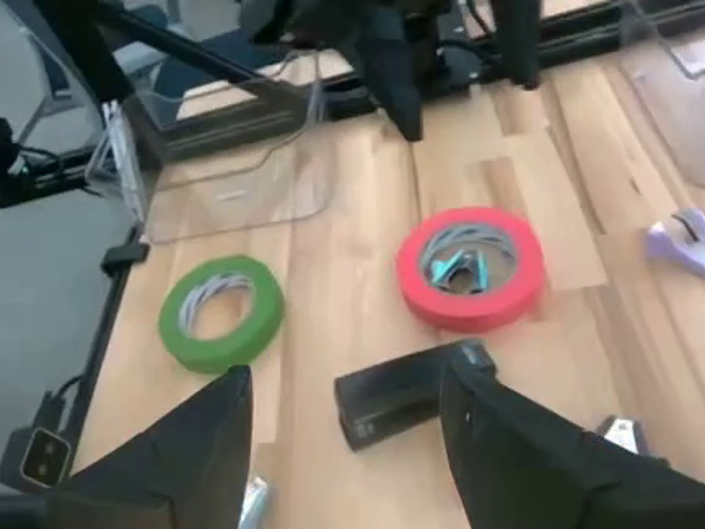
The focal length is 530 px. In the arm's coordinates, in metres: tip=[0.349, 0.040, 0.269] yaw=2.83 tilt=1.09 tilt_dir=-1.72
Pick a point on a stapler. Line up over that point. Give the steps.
Stapler: pixel (412, 396)
Going straight down, the gripper lands: below the image
Offset right in the image: about -0.008 m
Offset up in the image: about 0.128 m
Image right, in the arm's axes = (cos(yaw), sin(yaw)) = (cos(2.83), sin(2.83)) = (-0.952, 0.307)
Image up, in the arm's axes = (-sin(yaw), cos(yaw)) = (-0.307, -0.952)
Move = offset right * image right + offset up * image up = -0.008 * (-0.952, 0.307) + 0.128 * (-0.307, -0.952) = (-0.032, -0.124) m
Goal = tip + move = (0.349, 0.040) + (-0.032, -0.124) = (0.317, -0.084) m
Length of the move = sqrt((-0.032)^2 + (-0.124)^2) = 0.128 m
Lined up before moving (within 0.02 m)? 0.128 >= 0.02, so no
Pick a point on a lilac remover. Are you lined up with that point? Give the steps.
Lilac remover: pixel (689, 243)
Going straight down, the gripper lands: below the image
Offset right in the image: about 0.215 m
Offset up in the image: about 0.233 m
Image right, in the arm's axes = (cos(yaw), sin(yaw)) = (cos(2.83), sin(2.83)) = (-0.952, 0.307)
Image up, in the arm's axes = (-sin(yaw), cos(yaw)) = (-0.307, -0.952)
Move = offset right * image right + offset up * image up = 0.215 * (-0.952, 0.307) + 0.233 * (-0.307, -0.952) = (-0.276, -0.156) m
Goal = tip + move = (0.349, 0.040) + (-0.276, -0.156) = (0.073, -0.116) m
Length of the move = sqrt((-0.276)^2 + (-0.156)^2) = 0.317 m
Lined up (within 0.02 m)? 0.317 >= 0.02, so no
